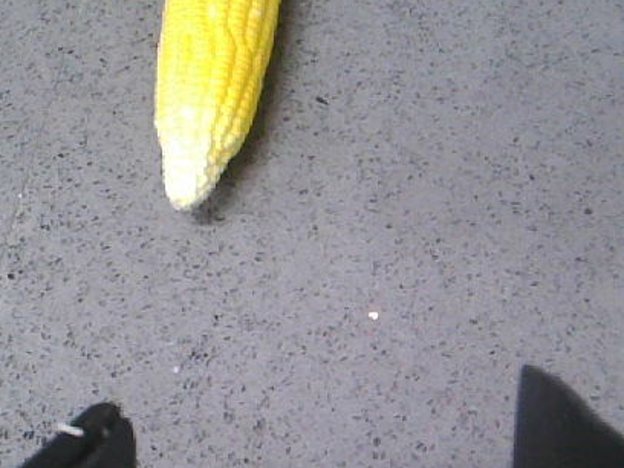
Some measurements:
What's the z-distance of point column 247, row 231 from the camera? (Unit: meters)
about 0.309 meters
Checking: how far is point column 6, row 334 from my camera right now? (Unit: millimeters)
about 285 millimeters
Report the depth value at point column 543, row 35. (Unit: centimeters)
about 37.1 centimeters
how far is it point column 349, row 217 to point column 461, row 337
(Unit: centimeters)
about 6.8 centimeters
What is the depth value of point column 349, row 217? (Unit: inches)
about 12.3 inches
